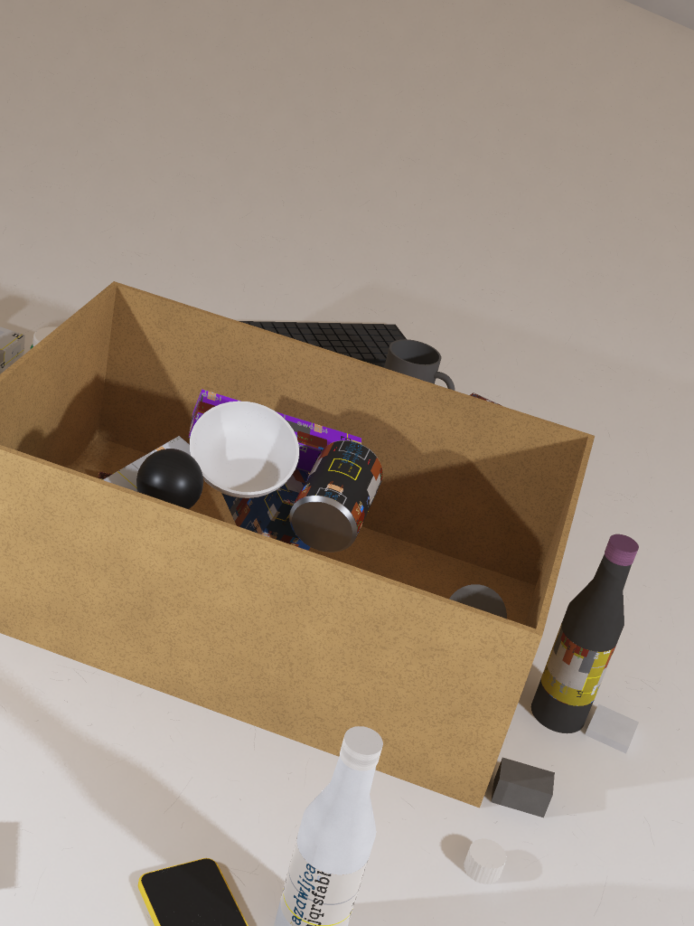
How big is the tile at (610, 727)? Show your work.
Actual span: about 4.5 cm
Opposite edges: (592, 719), (631, 737)
Span in the image = sqrt((631 - 592)^2 + (737 - 719)^2) = 43 px
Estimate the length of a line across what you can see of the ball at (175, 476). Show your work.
Actual span: about 6.4 cm
Opposite edges: (141, 465), (202, 485)
Span in the image = sqrt((202 - 141)^2 + (485 - 465)^2) = 64 px
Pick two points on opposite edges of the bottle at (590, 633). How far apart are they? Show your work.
Actual span: about 5.9 cm
Opposite edges: (562, 622), (617, 644)
Span in the image = sqrt((617 - 562)^2 + (644 - 622)^2) = 59 px
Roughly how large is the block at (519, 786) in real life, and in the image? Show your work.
Actual span: about 5.7 cm
Opposite edges: (494, 779), (551, 795)
Span in the image = sqrt((551 - 494)^2 + (795 - 779)^2) = 59 px
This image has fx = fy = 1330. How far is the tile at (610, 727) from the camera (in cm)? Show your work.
Depth = focal length * actual span / span in the image = 1330 * 4.5 / 43 = 139.2 cm
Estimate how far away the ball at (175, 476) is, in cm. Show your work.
Depth = focal length * actual span / span in the image = 1330 * 6.4 / 64 = 133.0 cm
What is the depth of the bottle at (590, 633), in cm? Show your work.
Depth = focal length * actual span / span in the image = 1330 * 5.9 / 59 = 133.0 cm
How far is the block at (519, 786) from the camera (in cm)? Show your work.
Depth = focal length * actual span / span in the image = 1330 * 5.7 / 59 = 128.5 cm
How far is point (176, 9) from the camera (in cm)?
352.5
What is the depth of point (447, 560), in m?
1.63
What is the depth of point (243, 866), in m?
1.17
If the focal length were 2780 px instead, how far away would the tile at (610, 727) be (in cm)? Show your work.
Depth = focal length * actual span / span in the image = 2780 * 4.5 / 43 = 290.9 cm
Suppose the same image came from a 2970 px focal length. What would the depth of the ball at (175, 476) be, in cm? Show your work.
Depth = focal length * actual span / span in the image = 2970 * 6.4 / 64 = 297.0 cm
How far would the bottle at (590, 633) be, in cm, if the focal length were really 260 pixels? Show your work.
Depth = focal length * actual span / span in the image = 260 * 5.9 / 59 = 26.0 cm
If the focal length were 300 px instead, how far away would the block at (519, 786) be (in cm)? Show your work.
Depth = focal length * actual span / span in the image = 300 * 5.7 / 59 = 29.0 cm
